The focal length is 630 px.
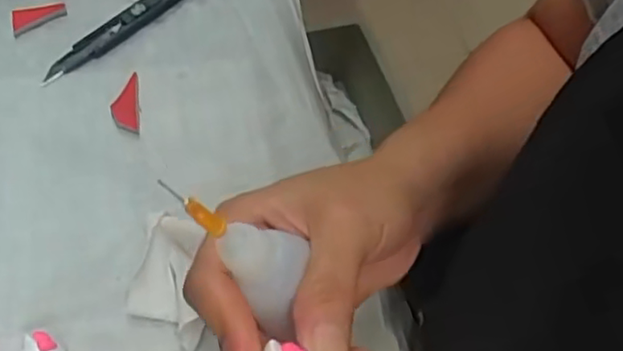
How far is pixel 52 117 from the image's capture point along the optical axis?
331 millimetres

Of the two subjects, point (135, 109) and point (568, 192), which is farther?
point (135, 109)

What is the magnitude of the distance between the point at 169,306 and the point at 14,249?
83 millimetres

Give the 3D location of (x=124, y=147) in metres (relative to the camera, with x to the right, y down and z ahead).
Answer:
(-0.101, -0.015, 0.325)

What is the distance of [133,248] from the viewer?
296 millimetres

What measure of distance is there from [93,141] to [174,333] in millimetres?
116

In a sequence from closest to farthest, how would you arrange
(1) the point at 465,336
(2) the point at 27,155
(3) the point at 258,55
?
1. (1) the point at 465,336
2. (2) the point at 27,155
3. (3) the point at 258,55

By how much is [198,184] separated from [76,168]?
0.217 ft

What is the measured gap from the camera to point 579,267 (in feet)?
0.78

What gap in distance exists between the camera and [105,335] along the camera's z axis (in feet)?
0.89

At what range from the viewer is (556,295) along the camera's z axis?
24.0 cm

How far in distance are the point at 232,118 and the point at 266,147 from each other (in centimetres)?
2.6

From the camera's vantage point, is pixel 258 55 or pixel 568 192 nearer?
pixel 568 192

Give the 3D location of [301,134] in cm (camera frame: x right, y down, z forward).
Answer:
(-0.8, -2.2, 34.6)

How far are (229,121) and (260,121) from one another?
0.055ft

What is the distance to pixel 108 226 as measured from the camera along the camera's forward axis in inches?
11.85

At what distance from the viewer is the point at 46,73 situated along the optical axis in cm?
34.5

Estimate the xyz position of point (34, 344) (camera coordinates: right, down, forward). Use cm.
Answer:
(-11.7, 7.2, 24.9)

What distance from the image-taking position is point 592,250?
235 mm

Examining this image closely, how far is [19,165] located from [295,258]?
0.607 ft

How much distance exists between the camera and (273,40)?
380 millimetres

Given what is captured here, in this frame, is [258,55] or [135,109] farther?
[258,55]

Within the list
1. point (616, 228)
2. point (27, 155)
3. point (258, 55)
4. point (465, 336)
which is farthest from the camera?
point (258, 55)
